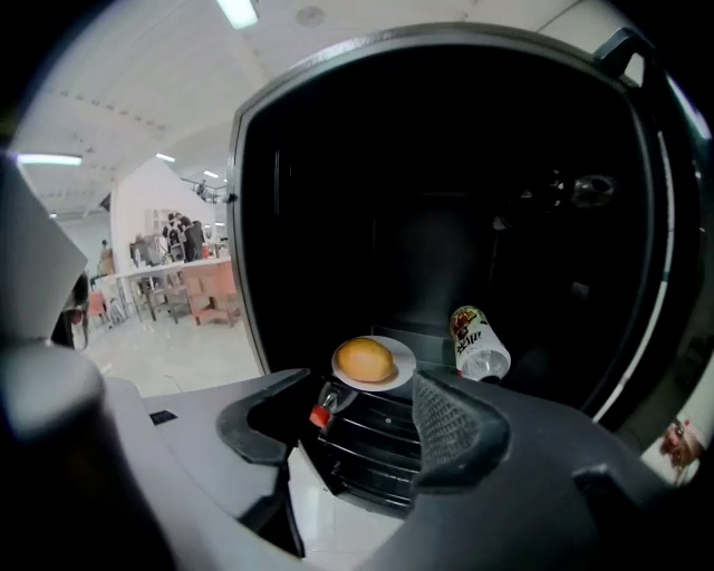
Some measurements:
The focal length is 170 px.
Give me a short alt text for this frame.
Wrist-camera view of a gripper in front of a dark compartment with a yellow-orange item on a plate and bottles nearby.
I'd like to know the distance between the round golden bun at (366, 359) and the spot at pixel (445, 354). Round it.
That's roughly 29 centimetres.
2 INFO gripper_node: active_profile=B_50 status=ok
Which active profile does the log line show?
B_50
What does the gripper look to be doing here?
Reaching into a dark cabinet holding several items
Looking at this photo, is the spot at pixel (445, 354) or the round golden bun at (366, 359) farther from where the picture was taken?
The spot at pixel (445, 354) sits farther back.
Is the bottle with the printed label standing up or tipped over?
It's tipped over, lying on its side.
